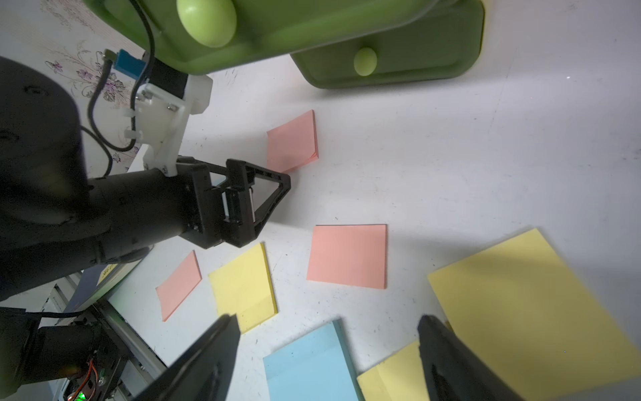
Input: How long do you think the pink sticky note near (348, 258) is?
Options: 14.3 centimeters | 7.5 centimeters
Output: 7.5 centimeters
